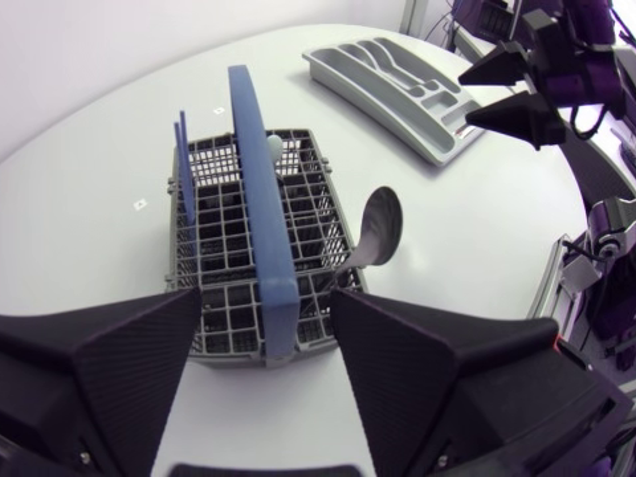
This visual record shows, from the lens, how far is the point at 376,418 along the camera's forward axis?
0.073 m

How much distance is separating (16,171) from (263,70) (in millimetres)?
587

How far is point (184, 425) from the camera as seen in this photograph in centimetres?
24.8

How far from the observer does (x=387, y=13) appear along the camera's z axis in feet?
3.373

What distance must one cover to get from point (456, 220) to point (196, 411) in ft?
1.405

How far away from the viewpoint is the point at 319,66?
20.33 inches

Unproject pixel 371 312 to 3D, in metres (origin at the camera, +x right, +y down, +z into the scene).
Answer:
(0.015, 0.019, 0.078)

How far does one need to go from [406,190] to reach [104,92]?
67.6cm

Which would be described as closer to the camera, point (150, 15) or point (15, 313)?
point (15, 313)

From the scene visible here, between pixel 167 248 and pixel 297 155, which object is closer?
pixel 297 155

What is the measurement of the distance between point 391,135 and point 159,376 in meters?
0.523

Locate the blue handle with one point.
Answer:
(255, 172)

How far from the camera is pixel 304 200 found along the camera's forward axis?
266 mm

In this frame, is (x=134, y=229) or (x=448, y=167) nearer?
(x=134, y=229)

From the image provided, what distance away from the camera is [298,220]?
0.258 metres

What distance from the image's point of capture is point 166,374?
0.235 feet

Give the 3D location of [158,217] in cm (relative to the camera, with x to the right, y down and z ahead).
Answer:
(-21.5, -2.6, 36.5)

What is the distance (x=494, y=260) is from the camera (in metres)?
0.404

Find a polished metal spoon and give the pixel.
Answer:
(375,227)
